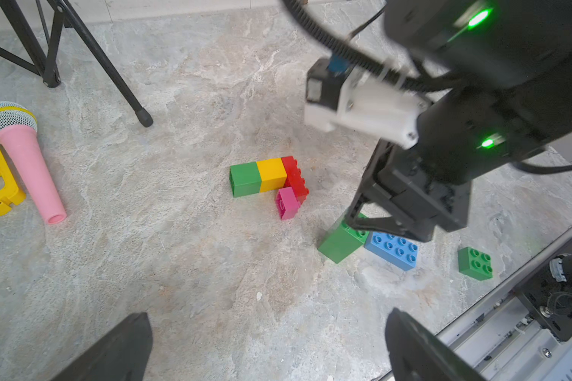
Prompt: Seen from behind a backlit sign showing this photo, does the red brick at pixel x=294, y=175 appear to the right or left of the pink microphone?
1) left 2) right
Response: 1) left

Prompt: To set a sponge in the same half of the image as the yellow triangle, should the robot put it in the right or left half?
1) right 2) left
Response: 2) left

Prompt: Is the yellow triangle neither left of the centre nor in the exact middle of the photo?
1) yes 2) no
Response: 2) no

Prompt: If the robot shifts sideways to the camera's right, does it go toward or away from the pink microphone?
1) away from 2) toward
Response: 1) away from

